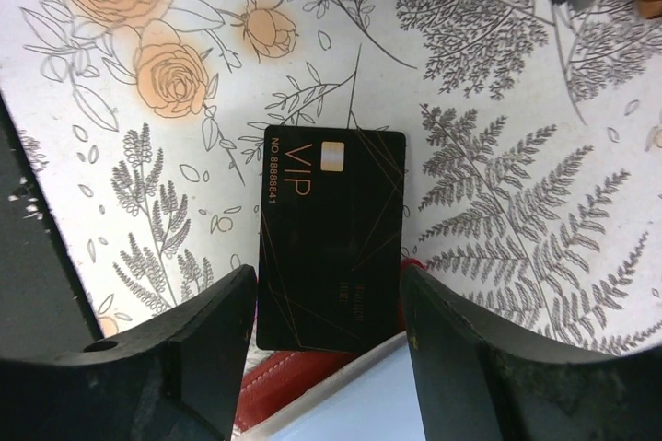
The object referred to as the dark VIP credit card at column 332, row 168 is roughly 87 mm long.
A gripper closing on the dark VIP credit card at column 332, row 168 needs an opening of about 54 mm.
